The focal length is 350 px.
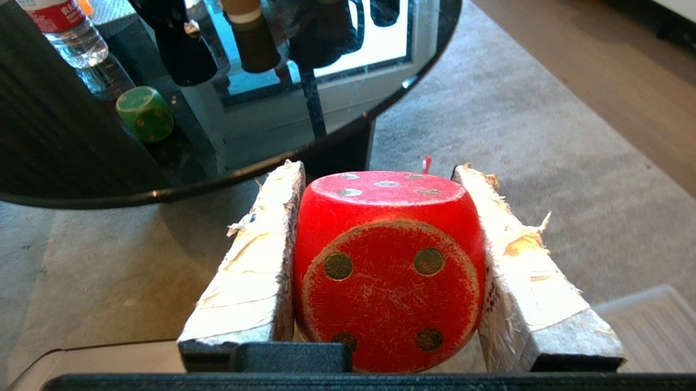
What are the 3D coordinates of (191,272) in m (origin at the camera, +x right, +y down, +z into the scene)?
(-0.372, 0.176, 0.829)

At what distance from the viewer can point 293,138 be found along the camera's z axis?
1.402 feet

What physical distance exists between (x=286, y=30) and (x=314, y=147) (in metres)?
0.28

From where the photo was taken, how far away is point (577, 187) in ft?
2.81

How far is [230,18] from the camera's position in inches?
23.58

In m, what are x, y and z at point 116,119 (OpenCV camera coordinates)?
(-0.324, -0.112, 0.485)

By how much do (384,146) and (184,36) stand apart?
1.875 feet

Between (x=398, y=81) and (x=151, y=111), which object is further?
(x=398, y=81)

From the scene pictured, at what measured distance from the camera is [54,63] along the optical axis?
0.59m

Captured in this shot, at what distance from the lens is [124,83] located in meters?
0.54

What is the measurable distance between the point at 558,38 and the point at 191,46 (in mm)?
1238

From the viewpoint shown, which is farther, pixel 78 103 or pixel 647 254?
pixel 647 254

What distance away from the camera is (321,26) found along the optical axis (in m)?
0.58

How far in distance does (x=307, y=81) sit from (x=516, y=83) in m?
0.87

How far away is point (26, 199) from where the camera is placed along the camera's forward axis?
0.41 m

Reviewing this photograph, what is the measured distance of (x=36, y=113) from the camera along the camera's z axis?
0.51 meters

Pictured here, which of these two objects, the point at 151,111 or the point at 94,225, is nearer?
the point at 151,111

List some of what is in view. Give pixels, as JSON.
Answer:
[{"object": "red die", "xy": [389, 271]}]
